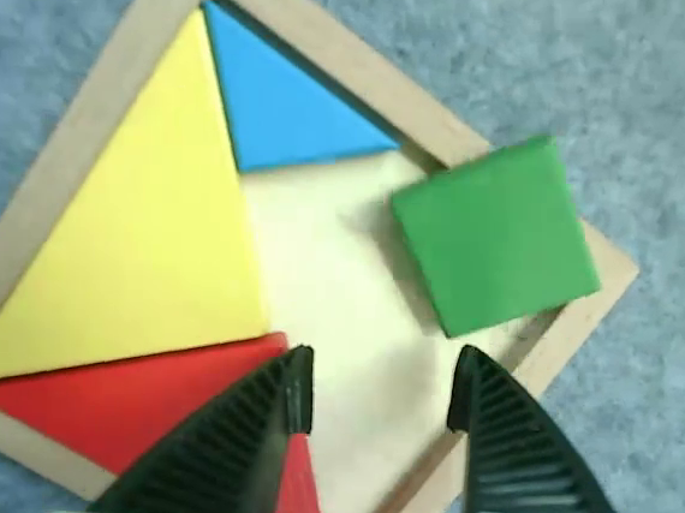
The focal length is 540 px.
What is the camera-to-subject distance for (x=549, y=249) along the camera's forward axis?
0.399 feet

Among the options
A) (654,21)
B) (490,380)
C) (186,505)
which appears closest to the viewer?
(186,505)

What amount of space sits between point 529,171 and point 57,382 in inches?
4.62

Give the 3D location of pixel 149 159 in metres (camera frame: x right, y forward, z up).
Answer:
(-0.043, 0.122, 0.022)

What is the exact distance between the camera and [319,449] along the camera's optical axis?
14.1cm

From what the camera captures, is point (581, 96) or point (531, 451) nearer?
point (531, 451)

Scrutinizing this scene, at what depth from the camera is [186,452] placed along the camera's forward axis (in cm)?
9.1

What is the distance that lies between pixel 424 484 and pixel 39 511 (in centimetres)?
10.0

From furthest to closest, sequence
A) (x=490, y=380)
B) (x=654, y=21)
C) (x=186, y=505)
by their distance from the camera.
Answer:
(x=654, y=21)
(x=490, y=380)
(x=186, y=505)

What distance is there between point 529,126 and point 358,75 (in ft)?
0.146

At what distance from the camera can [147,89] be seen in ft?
0.394

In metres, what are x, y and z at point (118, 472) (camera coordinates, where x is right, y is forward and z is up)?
(-0.054, 0.132, -0.052)

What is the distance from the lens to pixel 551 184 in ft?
0.385

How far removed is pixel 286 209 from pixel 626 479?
0.399ft

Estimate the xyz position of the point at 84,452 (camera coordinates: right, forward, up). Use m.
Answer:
(-0.062, 0.131, -0.047)

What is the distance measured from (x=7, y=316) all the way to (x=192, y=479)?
0.069 metres

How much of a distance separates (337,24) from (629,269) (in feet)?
0.305

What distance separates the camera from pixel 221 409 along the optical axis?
0.102 m

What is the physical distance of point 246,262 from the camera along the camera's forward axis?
0.127m

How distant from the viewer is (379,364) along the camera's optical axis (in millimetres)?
138

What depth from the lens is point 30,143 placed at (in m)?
0.127

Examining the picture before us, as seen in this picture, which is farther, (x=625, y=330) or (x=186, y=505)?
(x=625, y=330)

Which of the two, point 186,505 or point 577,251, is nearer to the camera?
point 186,505
